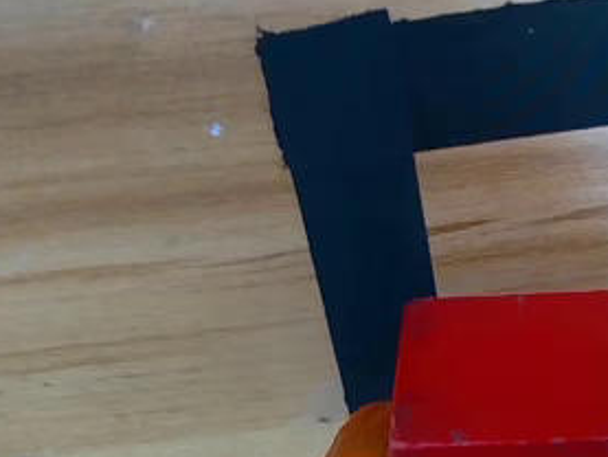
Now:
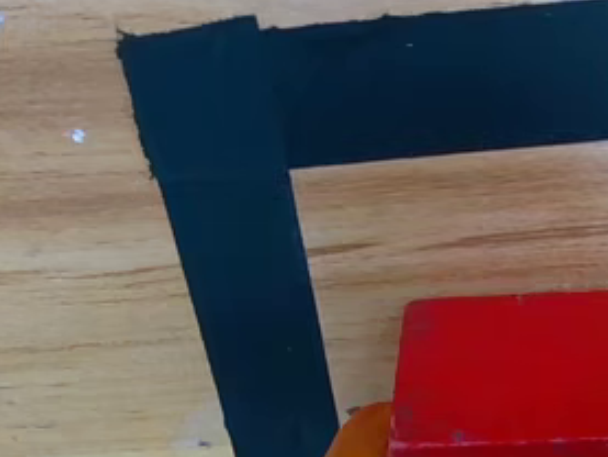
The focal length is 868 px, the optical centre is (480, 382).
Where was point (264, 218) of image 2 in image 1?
[389, 200]
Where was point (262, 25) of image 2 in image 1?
[393, 17]
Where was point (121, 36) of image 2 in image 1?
[261, 34]
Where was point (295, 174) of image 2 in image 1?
[419, 157]
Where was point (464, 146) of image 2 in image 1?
[578, 123]
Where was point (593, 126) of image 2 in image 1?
out of view
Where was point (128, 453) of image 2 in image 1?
[252, 432]
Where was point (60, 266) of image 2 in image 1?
[194, 256]
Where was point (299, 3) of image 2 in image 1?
out of view
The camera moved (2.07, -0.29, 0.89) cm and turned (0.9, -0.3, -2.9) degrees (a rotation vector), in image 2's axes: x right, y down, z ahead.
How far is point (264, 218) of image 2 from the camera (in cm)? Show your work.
In image 1: (389, 200)
Lens distortion: small
Corrected for the turn = (389, 200) rotated by (-0.9, 0.3, 2.9) degrees = (403, 210)
Disparity in x = 403 - 264 = 139 px
Pixels from centre = 403 - 480 = -77 px
Depth = (focal length * move right - pixels from centre * move ahead) / disparity = (868 * 2.07 - (-77) * 0.89) / 139 = (1796.76 - (-68.53)) / 139 = 1865.29 / 139 = 13.4 cm
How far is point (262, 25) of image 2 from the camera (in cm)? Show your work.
In image 1: (393, 17)
Lens distortion: small
Corrected for the turn = (393, 17) rotated by (-0.9, 0.3, 2.9) degrees = (416, 29)
Disparity in x = 416 - 262 = 154 px
Pixels from centre = 416 - 480 = -64 px
Depth = (focal length * move right - pixels from centre * move ahead) / disparity = (868 * 2.07 - (-64) * 0.89) / 154 = (1796.76 - (-56.96)) / 154 = 1853.72 / 154 = 12.0 cm
